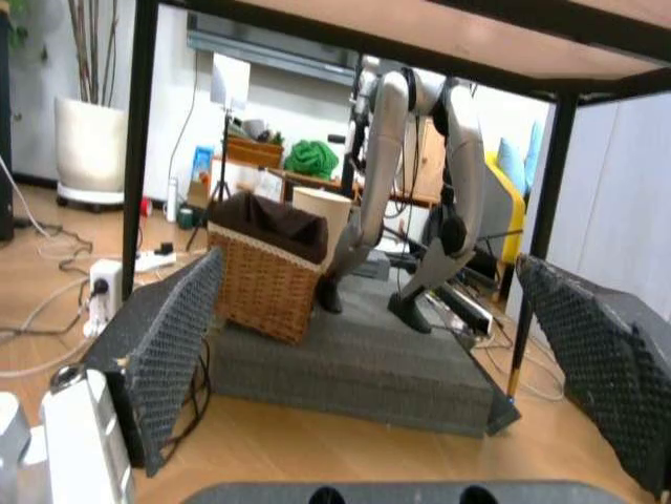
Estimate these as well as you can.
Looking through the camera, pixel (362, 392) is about 0.91 m away.
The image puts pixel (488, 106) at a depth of 2.52 m.
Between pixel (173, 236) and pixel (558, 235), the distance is 2.08 m.
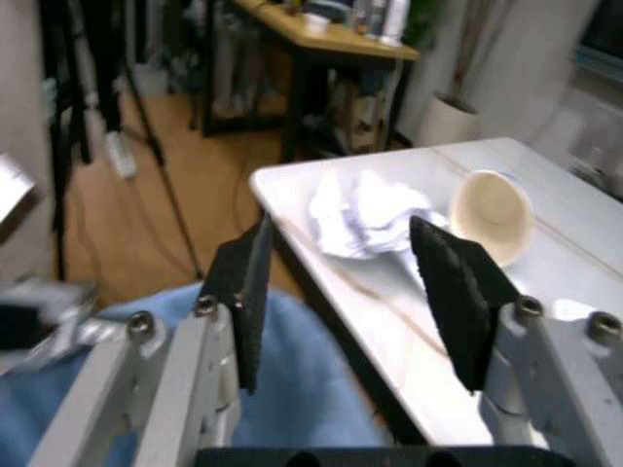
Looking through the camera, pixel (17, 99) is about 0.51 m away.
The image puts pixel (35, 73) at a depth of 0.55 m.
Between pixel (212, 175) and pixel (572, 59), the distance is 2.18 m.
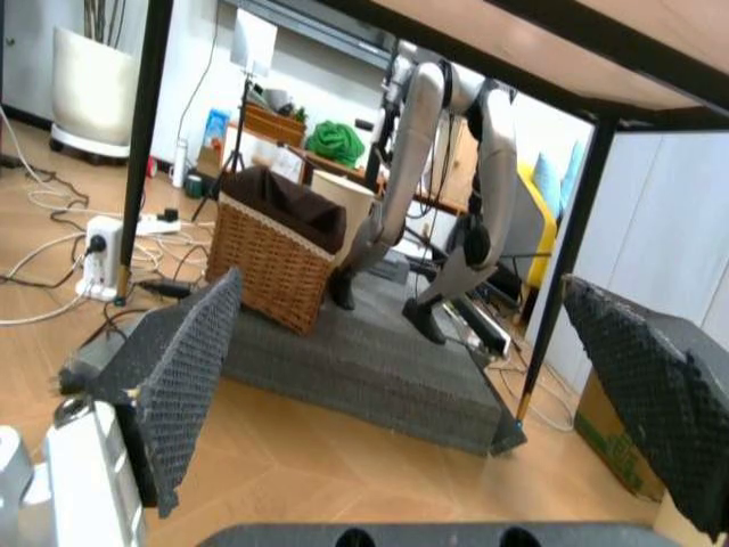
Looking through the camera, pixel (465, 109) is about 1.12 m away.
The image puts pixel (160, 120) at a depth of 2.40 m.
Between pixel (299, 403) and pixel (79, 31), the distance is 2.50 m.
